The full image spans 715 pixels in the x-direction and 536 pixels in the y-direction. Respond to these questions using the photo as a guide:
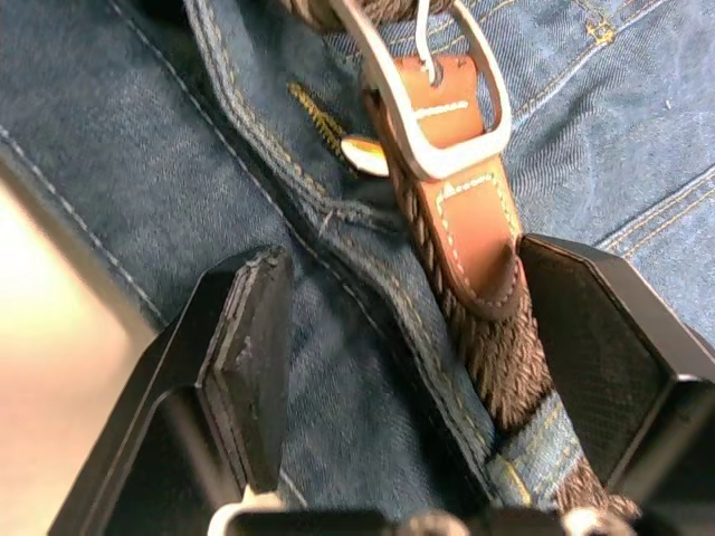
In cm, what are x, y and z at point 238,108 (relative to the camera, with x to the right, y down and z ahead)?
(-2.5, -3.3, 9.4)

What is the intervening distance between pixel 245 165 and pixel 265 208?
0.036ft

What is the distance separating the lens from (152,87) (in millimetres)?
97

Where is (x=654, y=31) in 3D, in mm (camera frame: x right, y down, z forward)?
(145, -113, 211)

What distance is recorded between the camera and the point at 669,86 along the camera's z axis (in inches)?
8.25

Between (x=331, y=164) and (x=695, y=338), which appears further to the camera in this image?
(x=331, y=164)

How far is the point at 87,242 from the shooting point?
0.087m

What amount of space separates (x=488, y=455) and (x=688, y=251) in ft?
0.479

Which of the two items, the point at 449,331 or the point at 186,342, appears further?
the point at 449,331

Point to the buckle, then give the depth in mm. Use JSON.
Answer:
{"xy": [402, 111], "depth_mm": 86}

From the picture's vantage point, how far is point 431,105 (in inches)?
3.79

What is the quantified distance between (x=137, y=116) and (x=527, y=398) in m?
0.108

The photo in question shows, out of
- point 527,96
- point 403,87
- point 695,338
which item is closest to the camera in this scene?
point 695,338

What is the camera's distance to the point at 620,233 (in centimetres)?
16.4

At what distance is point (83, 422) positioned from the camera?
3.29 inches

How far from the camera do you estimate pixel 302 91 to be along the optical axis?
10.8cm

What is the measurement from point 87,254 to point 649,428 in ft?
0.339

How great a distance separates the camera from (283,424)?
0.082 m
